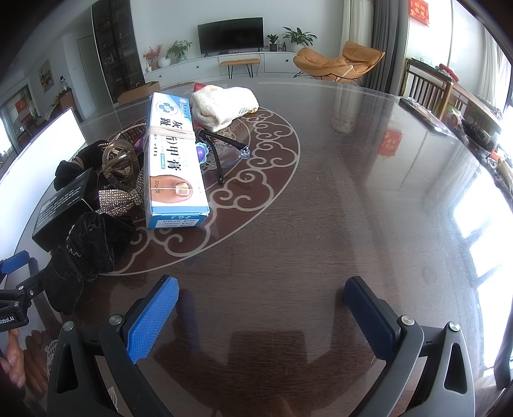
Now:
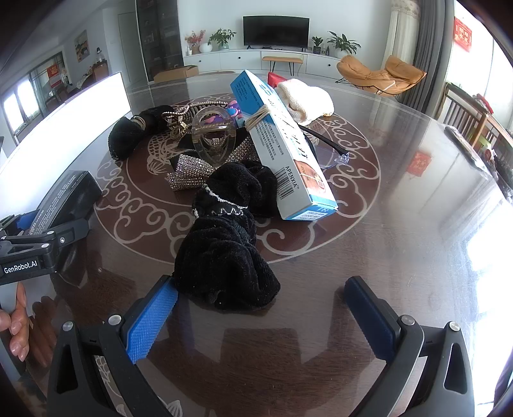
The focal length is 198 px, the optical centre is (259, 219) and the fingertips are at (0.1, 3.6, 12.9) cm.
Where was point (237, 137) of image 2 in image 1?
[139, 162]
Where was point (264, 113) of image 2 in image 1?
[147, 134]
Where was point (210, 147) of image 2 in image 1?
[124, 176]
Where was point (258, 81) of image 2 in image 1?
[162, 101]
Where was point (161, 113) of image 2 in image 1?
[97, 148]
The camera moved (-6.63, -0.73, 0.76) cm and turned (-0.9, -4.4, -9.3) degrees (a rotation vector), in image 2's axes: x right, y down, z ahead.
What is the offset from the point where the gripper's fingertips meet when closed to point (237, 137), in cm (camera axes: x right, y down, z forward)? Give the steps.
Same point in image 1: (139, 162)
Lens distortion: too large to triangulate
Depth: about 15.7 cm
Right of the camera: about -1.9 cm
Down from the camera: about -7.0 cm
From the fingertips = (right, down, depth) - fingertips = (-1.9, -7.0, 15.7) - (0.1, 3.6, 12.9) = (-2.0, -10.6, 2.8) cm
Would the fingertips close on that exact spot? no
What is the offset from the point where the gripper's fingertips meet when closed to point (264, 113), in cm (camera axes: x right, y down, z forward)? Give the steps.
Same point in image 1: (147, 134)
Lens distortion: too large to triangulate
Depth: about 12.7 cm
Right of the camera: about 0.3 cm
Down from the camera: about -7.7 cm
From the fingertips = (right, down, depth) - fingertips = (0.3, -7.7, 12.7) - (0.1, 3.6, 12.9) = (0.2, -11.3, -0.2) cm
Would the fingertips close on that exact spot? no
